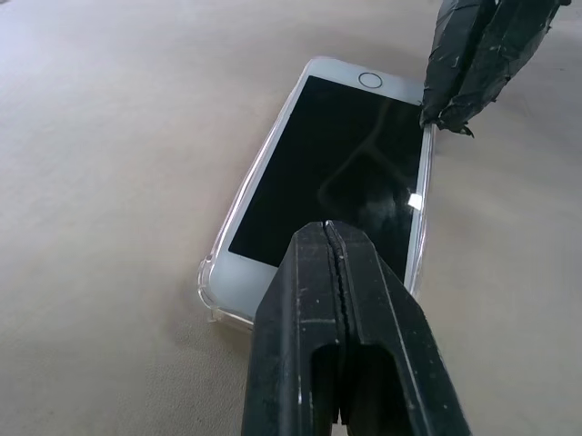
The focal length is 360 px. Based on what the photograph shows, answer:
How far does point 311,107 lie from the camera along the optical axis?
14.1cm

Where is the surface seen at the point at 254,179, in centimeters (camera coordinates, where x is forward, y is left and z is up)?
(11.9, 1.2, 1.3)

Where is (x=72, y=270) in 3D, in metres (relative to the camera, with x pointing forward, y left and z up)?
(0.099, 0.061, -0.014)

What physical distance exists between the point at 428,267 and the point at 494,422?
0.138 ft

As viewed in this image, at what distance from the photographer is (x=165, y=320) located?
0.305 feet

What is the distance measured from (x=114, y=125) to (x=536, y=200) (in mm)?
156

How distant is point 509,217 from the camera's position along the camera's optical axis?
122 mm

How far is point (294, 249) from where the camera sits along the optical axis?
0.08 metres

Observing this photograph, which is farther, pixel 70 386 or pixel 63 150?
pixel 63 150

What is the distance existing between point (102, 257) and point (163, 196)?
2.6 cm

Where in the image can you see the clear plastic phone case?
[205, 285]

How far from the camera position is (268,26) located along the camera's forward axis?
18.1 centimetres

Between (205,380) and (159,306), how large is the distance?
0.076ft

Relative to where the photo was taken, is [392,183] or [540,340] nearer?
[540,340]

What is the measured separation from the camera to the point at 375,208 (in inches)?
4.65

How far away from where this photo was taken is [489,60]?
116mm

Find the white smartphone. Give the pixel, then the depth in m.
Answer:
(341, 173), 0.124 m

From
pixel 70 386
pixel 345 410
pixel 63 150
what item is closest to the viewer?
pixel 345 410

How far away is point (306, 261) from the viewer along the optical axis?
0.242 ft
